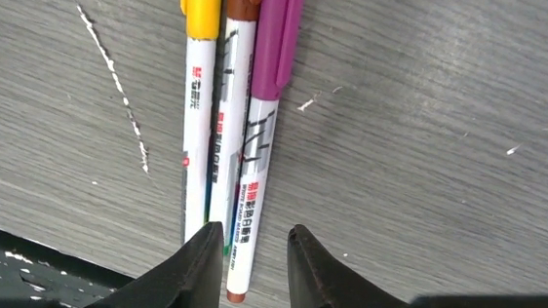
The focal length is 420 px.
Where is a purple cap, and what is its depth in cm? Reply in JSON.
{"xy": [279, 21], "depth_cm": 13.5}
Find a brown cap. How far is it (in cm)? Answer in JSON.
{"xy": [247, 12], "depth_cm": 13.5}
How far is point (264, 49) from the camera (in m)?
0.14
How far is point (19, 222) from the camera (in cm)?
20.1
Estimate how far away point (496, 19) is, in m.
0.14
